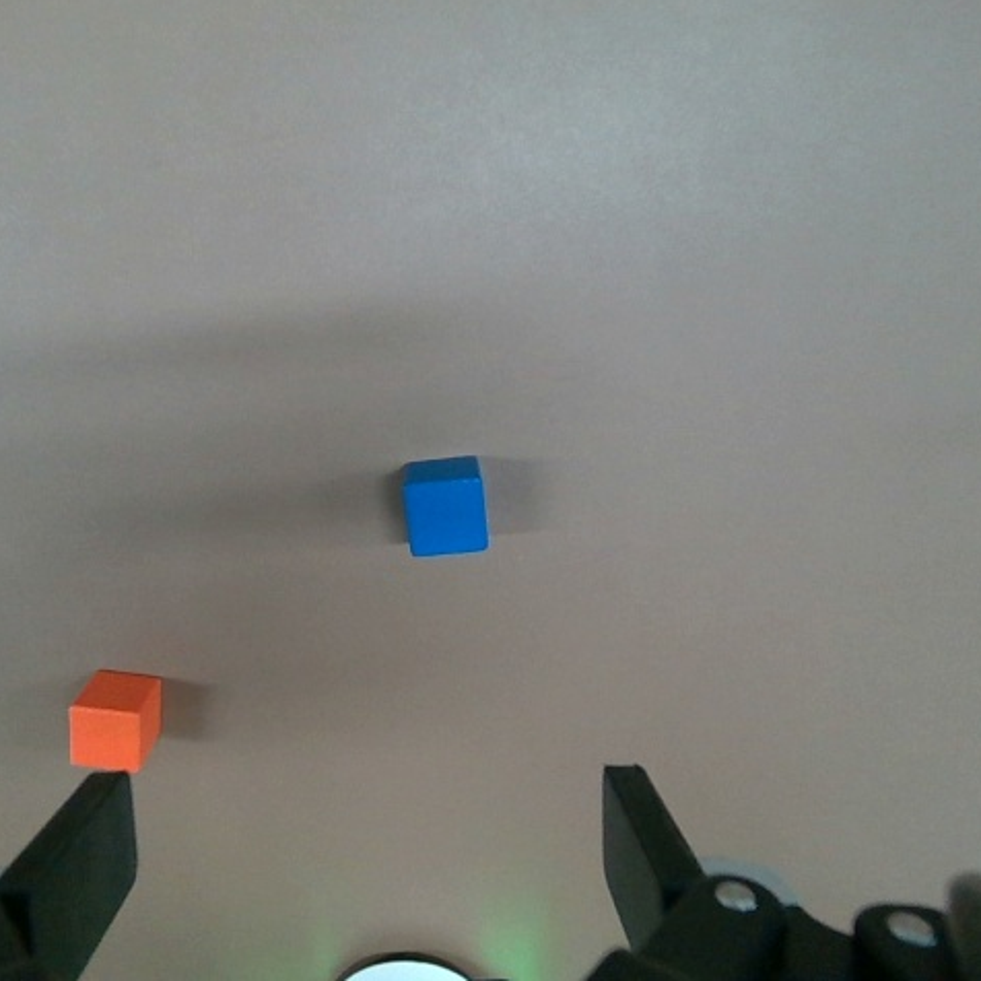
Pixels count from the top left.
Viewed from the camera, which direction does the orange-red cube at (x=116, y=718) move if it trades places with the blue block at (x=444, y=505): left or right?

right

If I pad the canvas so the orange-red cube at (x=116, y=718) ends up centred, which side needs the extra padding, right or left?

left

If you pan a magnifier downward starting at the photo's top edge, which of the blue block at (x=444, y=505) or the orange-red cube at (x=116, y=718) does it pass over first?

the blue block

